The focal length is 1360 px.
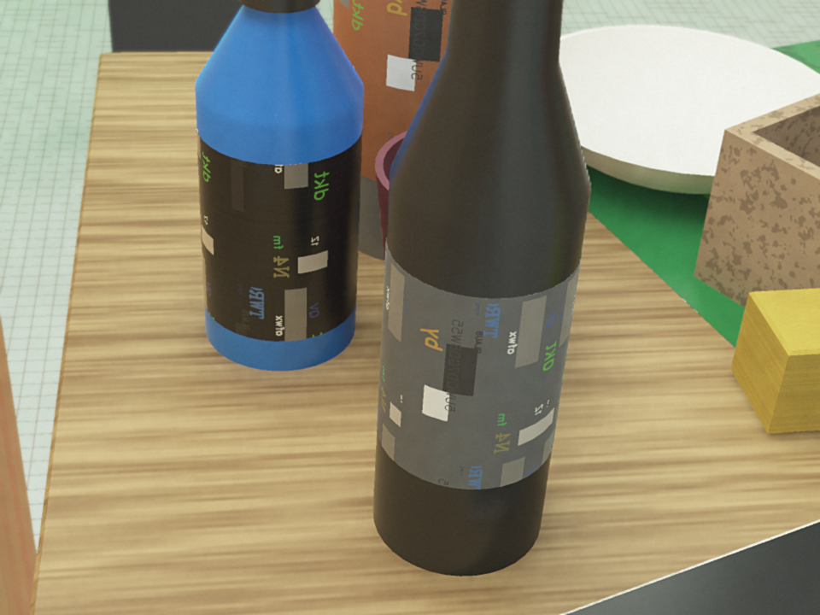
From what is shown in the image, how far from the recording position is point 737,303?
0.601 meters

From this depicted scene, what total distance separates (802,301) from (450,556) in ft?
0.597

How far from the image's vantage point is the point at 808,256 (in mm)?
560

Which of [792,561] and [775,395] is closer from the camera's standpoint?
[792,561]

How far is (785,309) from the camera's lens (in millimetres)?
526

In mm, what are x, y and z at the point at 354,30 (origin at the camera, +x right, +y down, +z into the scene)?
(-23, -115, 563)

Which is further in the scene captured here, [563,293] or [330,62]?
[330,62]

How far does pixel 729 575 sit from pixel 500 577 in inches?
3.02

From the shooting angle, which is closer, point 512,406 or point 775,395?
point 512,406

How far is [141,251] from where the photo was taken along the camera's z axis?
2.003ft

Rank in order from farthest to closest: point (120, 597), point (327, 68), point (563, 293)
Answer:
point (327, 68)
point (120, 597)
point (563, 293)

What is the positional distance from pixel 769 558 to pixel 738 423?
8.2cm

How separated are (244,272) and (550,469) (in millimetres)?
138

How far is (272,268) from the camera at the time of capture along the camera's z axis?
51.6 cm

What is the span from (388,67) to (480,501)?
0.671 feet

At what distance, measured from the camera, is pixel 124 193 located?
25.61 inches

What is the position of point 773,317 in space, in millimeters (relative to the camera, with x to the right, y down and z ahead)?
(140, 4, 522)

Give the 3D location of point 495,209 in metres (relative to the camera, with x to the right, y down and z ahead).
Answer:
(0.024, -0.027, 0.378)

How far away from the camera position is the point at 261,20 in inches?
18.84

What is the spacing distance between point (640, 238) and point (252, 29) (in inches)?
9.43

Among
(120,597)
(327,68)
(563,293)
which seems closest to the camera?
(563,293)

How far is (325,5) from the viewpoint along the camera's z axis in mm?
3063

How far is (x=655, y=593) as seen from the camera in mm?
446
